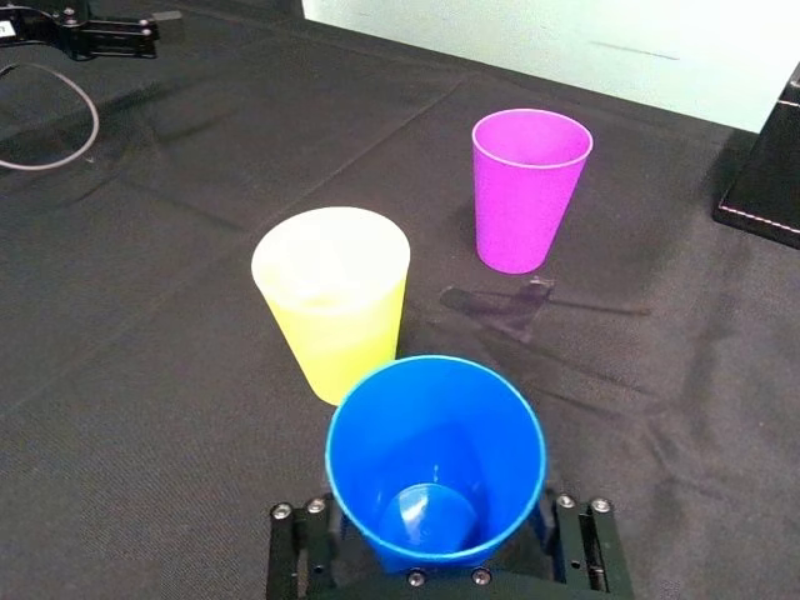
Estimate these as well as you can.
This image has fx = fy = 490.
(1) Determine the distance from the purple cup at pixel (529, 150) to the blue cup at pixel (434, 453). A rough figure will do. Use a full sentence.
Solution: Measured in 3D, the distance from the purple cup at pixel (529, 150) to the blue cup at pixel (434, 453) is 0.20 m.
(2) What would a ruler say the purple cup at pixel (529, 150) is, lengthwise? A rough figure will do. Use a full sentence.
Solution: Physically, the purple cup at pixel (529, 150) is about 0.09 m in length.
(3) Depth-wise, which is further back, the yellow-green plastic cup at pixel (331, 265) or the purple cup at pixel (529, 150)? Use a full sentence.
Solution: Comparing how far the yellow-green plastic cup at pixel (331, 265) and the purple cup at pixel (529, 150) are from the camera, the farther is the purple cup.
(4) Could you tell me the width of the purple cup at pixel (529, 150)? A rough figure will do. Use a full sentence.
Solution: The physical width of the purple cup at pixel (529, 150) comes out to 0.05 m.
